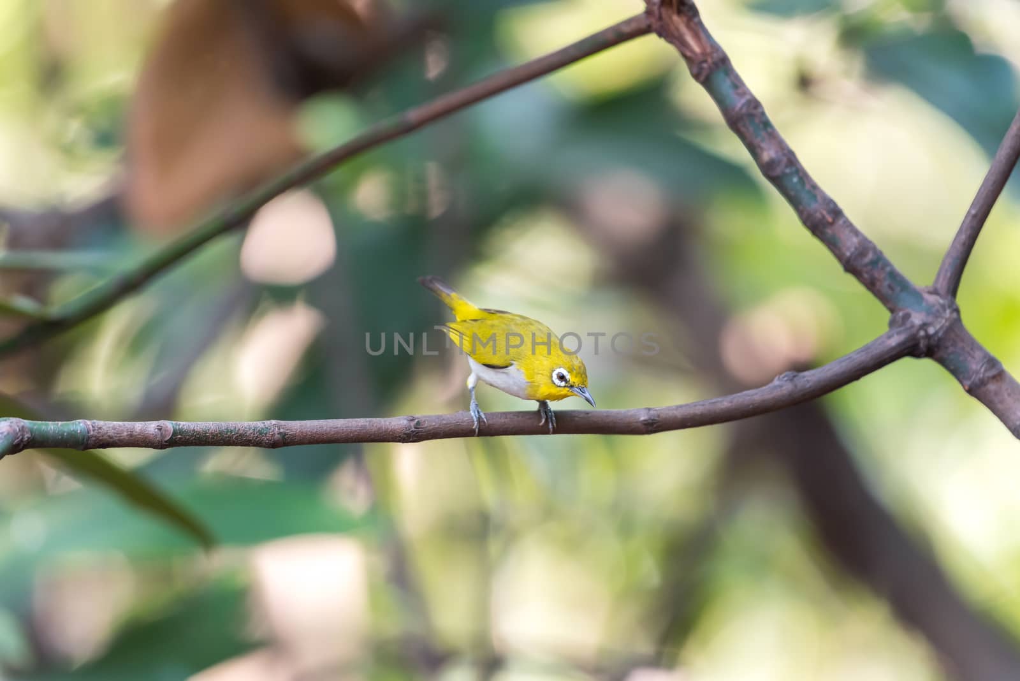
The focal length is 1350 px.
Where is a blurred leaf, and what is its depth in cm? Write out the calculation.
Pixel: (134, 490)
Edges: (42, 449), (215, 541)
Apparent span = sqrt((215 - 42)**2 + (541 - 449)**2) = 196 px
Real span ~ 9.8 cm
Distance = focal length * real span / apparent span = 1350 * 9.8 / 196 = 67.5 cm
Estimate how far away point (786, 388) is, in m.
0.580
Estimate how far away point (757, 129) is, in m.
0.614
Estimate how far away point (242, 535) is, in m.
0.928
